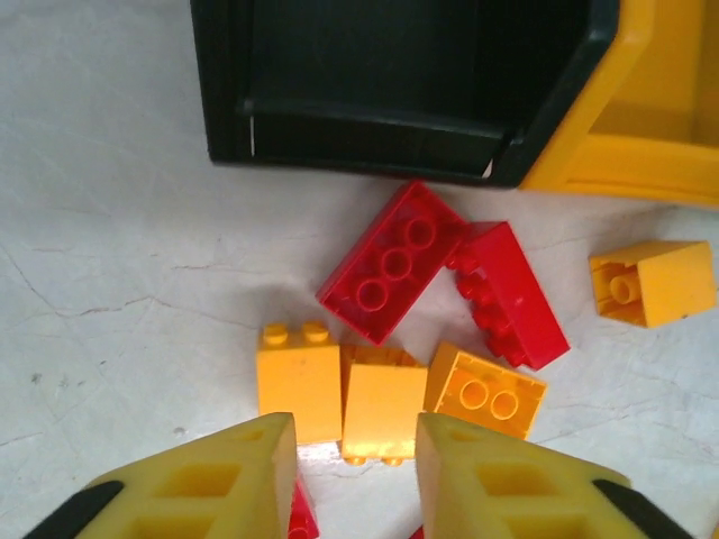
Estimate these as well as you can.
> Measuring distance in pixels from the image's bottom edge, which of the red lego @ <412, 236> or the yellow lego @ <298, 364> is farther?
The red lego
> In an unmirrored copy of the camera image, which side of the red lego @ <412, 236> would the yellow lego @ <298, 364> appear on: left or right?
Left
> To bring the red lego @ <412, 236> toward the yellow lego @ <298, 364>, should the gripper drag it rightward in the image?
No
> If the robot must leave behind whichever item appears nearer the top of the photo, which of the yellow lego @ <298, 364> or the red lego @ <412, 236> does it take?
The yellow lego
